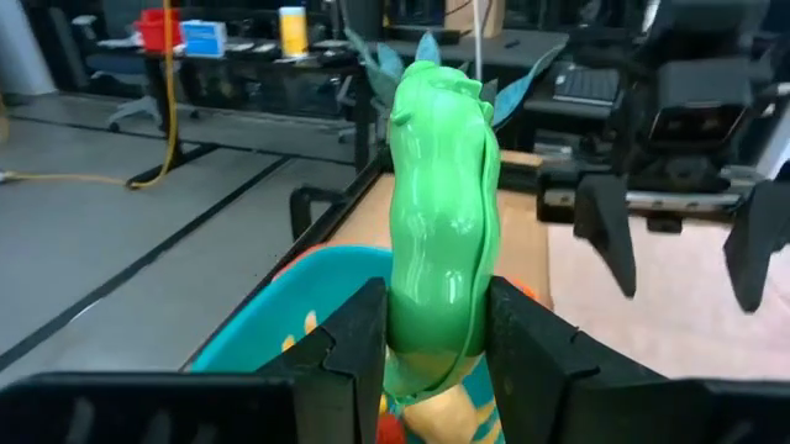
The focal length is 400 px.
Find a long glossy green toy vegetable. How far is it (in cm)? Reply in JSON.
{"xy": [442, 141], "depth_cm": 9.5}
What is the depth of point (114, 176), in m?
2.48
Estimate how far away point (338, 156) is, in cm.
287.2
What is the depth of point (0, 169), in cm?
250.6
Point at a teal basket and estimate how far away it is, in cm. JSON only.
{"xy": [325, 278], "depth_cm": 29.0}
